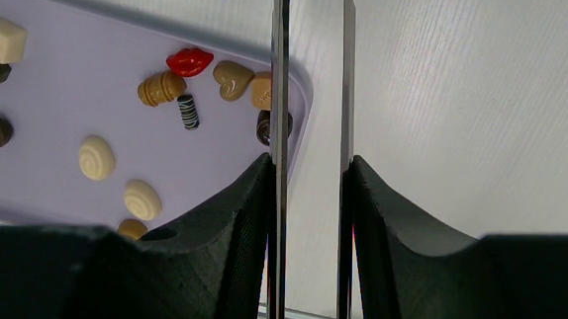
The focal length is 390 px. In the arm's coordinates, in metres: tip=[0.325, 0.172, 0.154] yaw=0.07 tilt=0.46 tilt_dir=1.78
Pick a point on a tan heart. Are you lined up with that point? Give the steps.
Tan heart: pixel (234, 78)
Spot straight below the gripper: (328, 62)
Error right in the image ~ -0.066 m
Error up in the image ~ -0.010 m
Image right, in the arm's axes = (cos(yaw), sin(yaw)) = (cos(0.07), sin(0.07)) = (0.998, 0.070)
Image up, in the arm's axes = (-sin(yaw), cos(yaw)) = (-0.070, 0.998)
Move = error right * image right + error up * image up = -0.066 * (0.998, 0.070) + (-0.010) * (-0.070, 0.998) = (-0.065, -0.015) m
Goal = tip + move = (0.325, 0.172) + (-0.065, -0.015) = (0.260, 0.157) m
Distance to move = sqrt((-0.065)**2 + (-0.015)**2) = 0.067 m
Lined up (within 0.02 m)? 0.067 >= 0.02, so no
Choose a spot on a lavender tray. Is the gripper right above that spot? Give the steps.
Lavender tray: pixel (71, 90)
Spot straight below the gripper: (328, 62)
Error right in the image ~ -0.196 m
Error up in the image ~ -0.026 m
Image right, in the arm's axes = (cos(yaw), sin(yaw)) = (cos(0.07), sin(0.07)) = (0.998, 0.070)
Image up, in the arm's axes = (-sin(yaw), cos(yaw)) = (-0.070, 0.998)
Move = error right * image right + error up * image up = -0.196 * (0.998, 0.070) + (-0.026) * (-0.070, 0.998) = (-0.194, -0.040) m
Goal = tip + move = (0.325, 0.172) + (-0.194, -0.040) = (0.131, 0.132) m
Distance to move = sqrt((-0.194)**2 + (-0.040)**2) = 0.198 m
Lined up (within 0.02 m)? 0.198 >= 0.02, so no
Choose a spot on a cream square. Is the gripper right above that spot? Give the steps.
Cream square: pixel (12, 34)
Spot straight below the gripper: (328, 62)
Error right in the image ~ -0.220 m
Error up in the image ~ 0.019 m
Image right, in the arm's axes = (cos(yaw), sin(yaw)) = (cos(0.07), sin(0.07)) = (0.998, 0.070)
Image up, in the arm's axes = (-sin(yaw), cos(yaw)) = (-0.070, 0.998)
Move = error right * image right + error up * image up = -0.220 * (0.998, 0.070) + 0.019 * (-0.070, 0.998) = (-0.221, 0.004) m
Goal = tip + move = (0.325, 0.172) + (-0.221, 0.004) = (0.104, 0.176) m
Distance to move = sqrt((-0.221)**2 + 0.004**2) = 0.221 m
Lined up (within 0.02 m)? 0.221 >= 0.02, so no
